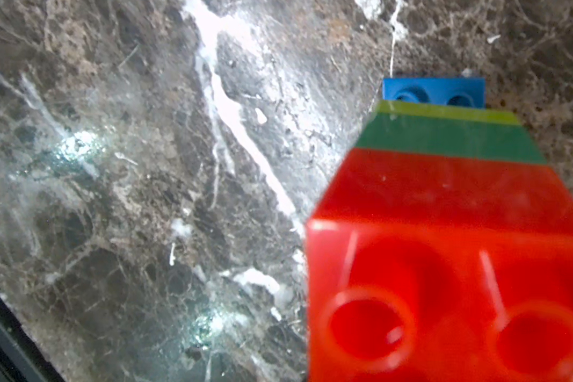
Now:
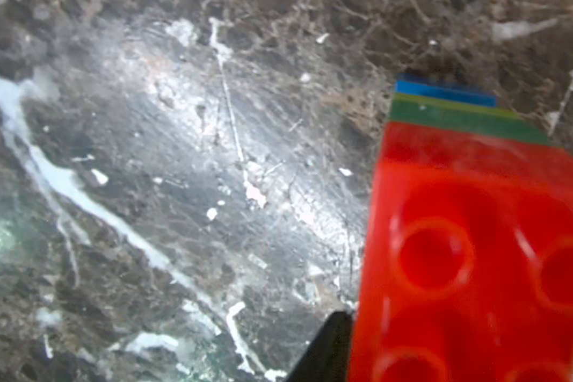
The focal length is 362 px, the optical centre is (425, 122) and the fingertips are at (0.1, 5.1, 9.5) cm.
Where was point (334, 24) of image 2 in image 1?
[508, 28]
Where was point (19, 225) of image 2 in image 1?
[183, 141]
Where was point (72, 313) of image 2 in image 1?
[200, 231]
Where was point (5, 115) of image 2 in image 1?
[202, 42]
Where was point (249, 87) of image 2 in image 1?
[413, 68]
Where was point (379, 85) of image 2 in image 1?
[535, 97]
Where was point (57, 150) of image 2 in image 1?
[233, 84]
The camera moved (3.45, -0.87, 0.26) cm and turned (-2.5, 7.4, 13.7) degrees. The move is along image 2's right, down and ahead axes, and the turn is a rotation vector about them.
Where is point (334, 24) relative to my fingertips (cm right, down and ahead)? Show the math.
Match in image 1: (508, 28)
Lens distortion: small
Corrected for the turn = (508, 28) rotated by (2.5, -7.4, -13.7) degrees = (435, 1)
Disparity in x = 435 − 334 = 101 px
Pixels from centre = 435 − 425 = 10 px
Depth = (focal length × move right − pixels from centre × move ahead) / disparity = (362 × 3.45 − 10 × 0.26) / 101 = (1248.9 − 2.6) / 101 = 1246.3 / 101 = 12.3 cm
Right of the camera ≈ -3.1 cm
Down from the camera ≈ -3.1 cm
From the fingertips = (right, down, depth) − fingertips = (-3.1, -3.1, 12.3) − (0.1, 5.1, 9.5) = (-3.2, -8.2, 2.8) cm
Between the fingers? no
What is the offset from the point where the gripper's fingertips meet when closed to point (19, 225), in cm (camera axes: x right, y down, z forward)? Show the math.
Match in image 1: (183, 141)
Lens distortion: small
Corrected for the turn = (183, 141) rotated by (2.5, -7.4, -13.7) degrees = (122, 195)
Disparity in x = 122 − 19 = 103 px
Pixels from centre = 122 − 425 = -303 px
Depth = (focal length × move right − pixels from centre × move ahead) / disparity = (362 × 3.45 − (-303) × 0.26) / 103 = (1248.9 − (-78.78)) / 103 = 1327.68 / 103 = 12.9 cm
Right of the camera ≈ -14.6 cm
Down from the camera ≈ 3.4 cm
From the fingertips = (right, down, depth) − fingertips = (-14.6, 3.4, 12.9) − (0.1, 5.1, 9.5) = (-14.7, -1.7, 3.4) cm
Between the fingers? no
